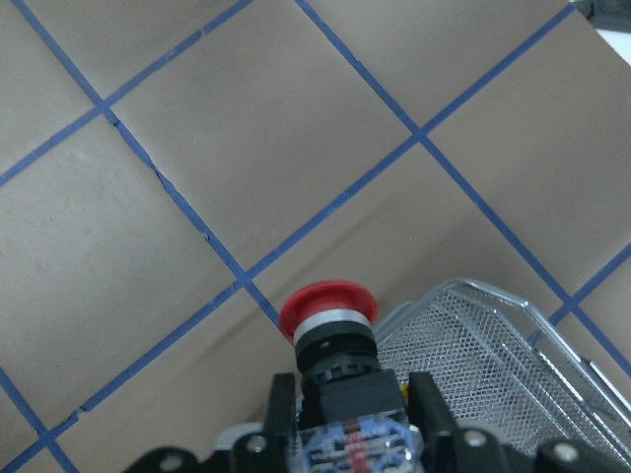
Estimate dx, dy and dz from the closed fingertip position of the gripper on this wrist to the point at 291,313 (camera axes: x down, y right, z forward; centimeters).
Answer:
(-2.7, -2.2, 2.3)

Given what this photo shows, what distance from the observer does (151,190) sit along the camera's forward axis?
470 millimetres

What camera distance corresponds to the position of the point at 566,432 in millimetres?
431

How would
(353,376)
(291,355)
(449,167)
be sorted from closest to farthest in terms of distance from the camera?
(353,376) → (291,355) → (449,167)

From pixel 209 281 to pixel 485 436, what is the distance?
1.237ft

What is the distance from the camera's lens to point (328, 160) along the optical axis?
479 millimetres

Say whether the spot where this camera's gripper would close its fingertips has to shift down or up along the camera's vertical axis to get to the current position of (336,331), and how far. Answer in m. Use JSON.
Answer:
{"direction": "up", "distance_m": 0.023}

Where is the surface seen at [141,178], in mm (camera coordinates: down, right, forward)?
(-59, -181, 471)

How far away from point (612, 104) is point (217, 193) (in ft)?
1.427

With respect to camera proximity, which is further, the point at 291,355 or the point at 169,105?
the point at 169,105

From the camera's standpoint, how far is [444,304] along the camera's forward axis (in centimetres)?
44.8

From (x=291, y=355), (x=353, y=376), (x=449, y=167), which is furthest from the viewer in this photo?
(x=449, y=167)

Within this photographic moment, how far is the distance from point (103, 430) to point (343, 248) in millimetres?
290

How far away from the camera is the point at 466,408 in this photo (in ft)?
1.425

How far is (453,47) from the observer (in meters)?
0.500

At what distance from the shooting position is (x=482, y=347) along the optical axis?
44.2 centimetres

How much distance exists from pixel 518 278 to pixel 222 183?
0.317 m

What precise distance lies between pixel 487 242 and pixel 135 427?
392 millimetres

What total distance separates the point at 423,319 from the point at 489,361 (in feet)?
0.242

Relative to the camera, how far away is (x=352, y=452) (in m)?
0.131

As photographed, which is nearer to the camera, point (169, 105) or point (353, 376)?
point (353, 376)

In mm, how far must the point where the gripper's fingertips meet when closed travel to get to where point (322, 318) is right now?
31

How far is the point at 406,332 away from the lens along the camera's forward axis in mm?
444

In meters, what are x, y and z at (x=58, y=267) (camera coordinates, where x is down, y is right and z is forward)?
(0.031, -0.258, 0.457)

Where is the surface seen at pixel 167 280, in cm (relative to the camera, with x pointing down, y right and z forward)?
(4.4, -15.0, 45.8)

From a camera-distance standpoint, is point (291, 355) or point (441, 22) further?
point (441, 22)

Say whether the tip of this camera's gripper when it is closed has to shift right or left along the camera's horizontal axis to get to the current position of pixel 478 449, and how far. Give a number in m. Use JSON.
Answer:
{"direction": "right", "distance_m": 0.026}
